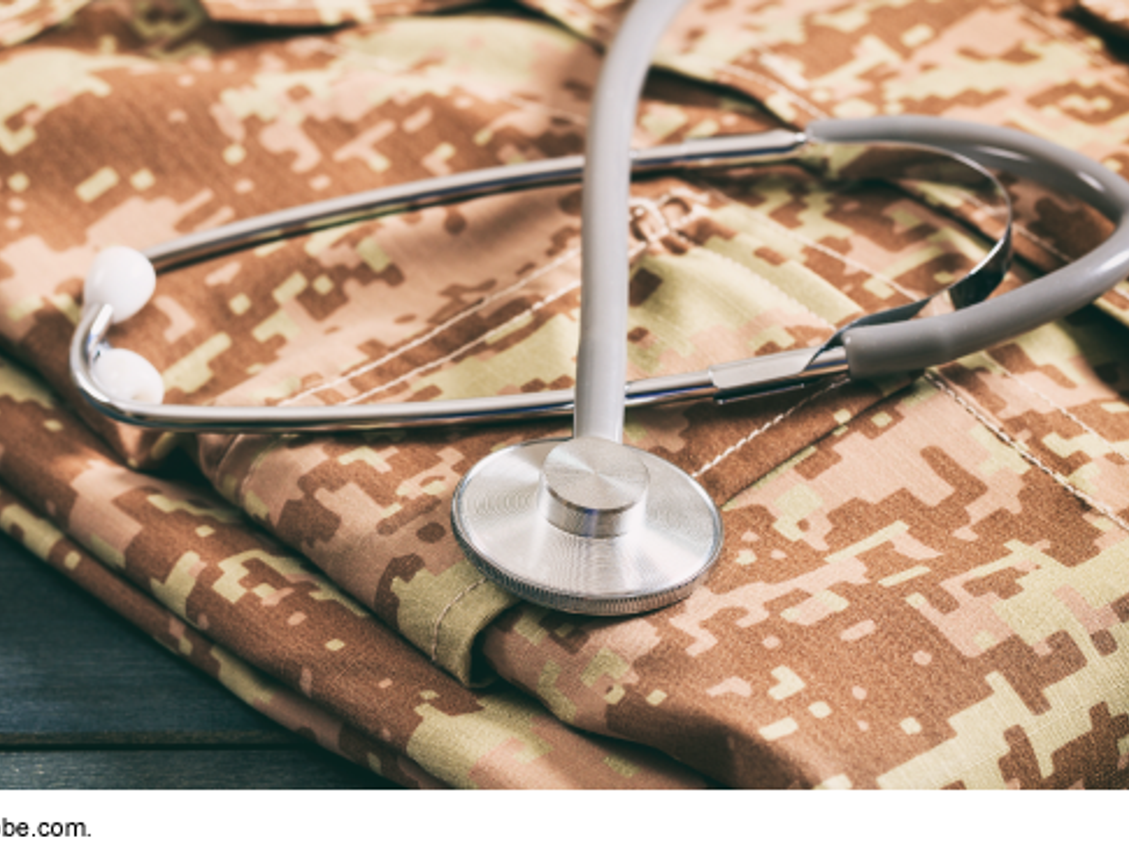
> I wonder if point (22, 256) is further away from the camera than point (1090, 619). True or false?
True
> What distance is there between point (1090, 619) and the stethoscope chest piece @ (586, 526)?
3.3 in
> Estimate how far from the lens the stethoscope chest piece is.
9.6 in
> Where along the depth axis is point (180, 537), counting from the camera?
11.0 in
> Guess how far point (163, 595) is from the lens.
10.9 in
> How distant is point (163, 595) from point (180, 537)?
0.4 in
